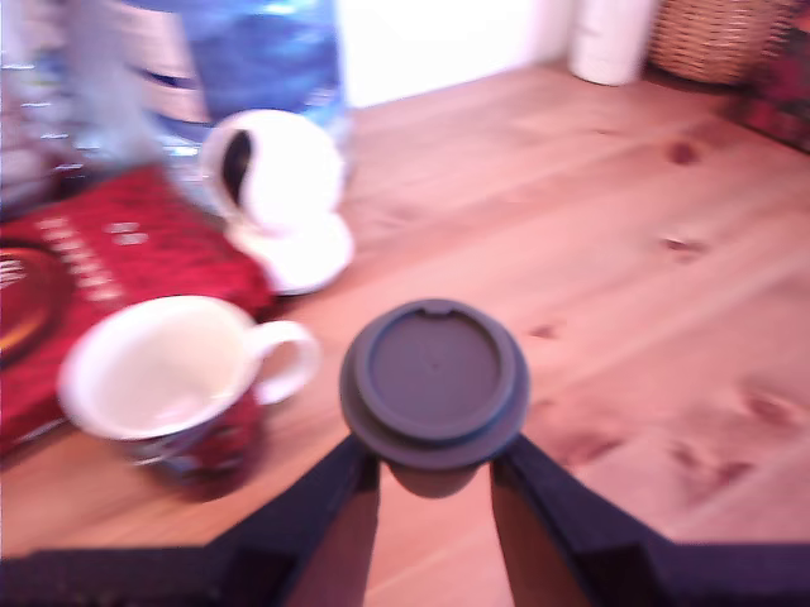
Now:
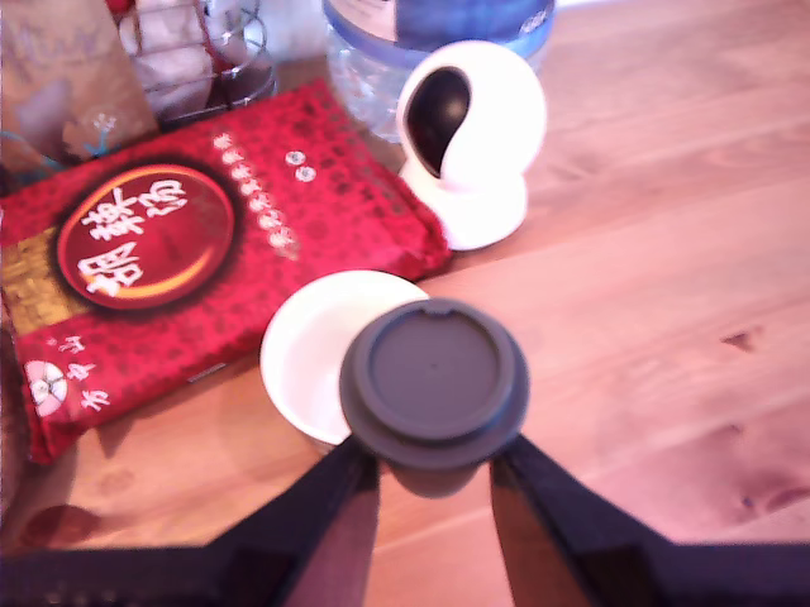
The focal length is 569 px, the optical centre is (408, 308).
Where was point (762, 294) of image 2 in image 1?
[560, 292]
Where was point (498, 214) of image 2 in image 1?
[320, 254]
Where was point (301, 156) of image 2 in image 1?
[129, 225]
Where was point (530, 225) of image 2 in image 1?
[360, 266]
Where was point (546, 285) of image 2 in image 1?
[376, 311]
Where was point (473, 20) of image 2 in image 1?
[270, 97]
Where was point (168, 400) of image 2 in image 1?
[3, 466]
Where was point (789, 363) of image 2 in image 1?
[587, 342]
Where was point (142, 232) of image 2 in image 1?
out of view
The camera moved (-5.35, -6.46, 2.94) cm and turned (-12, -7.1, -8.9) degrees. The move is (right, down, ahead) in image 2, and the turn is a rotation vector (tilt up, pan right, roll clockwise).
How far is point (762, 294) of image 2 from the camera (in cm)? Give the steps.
Same point in image 1: (560, 292)
Lens distortion: small
Corrected for the turn = (560, 292) rotated by (12, 7.1, 8.9) degrees = (654, 199)
Disparity in x = 654 - 762 = -108 px
Pixels from centre = 654 - 408 = 246 px
Depth = (focal length * move right - pixels from centre * move ahead) / disparity = (569 * (-5.35) - 246 * 2.94) / (-108) = (-3044.15 - 723.24) / (-108) = -3767.39 / (-108) = 34.9 cm
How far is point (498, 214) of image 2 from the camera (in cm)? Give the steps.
Same point in image 1: (320, 254)
Lens distortion: small
Corrected for the turn = (320, 254) rotated by (12, 7.1, 8.9) degrees = (408, 123)
Disparity in y = 123 - 214 = -91 px
Pixels from centre = 123 - 308 = -185 px
Depth = (focal length * move down - pixels from centre * move ahead) / disparity = (569 * (-6.46) - (-185) * 2.94) / (-91) = (-3675.74 - (-543.9)) / (-91) = -3131.84 / (-91) = 34.4 cm
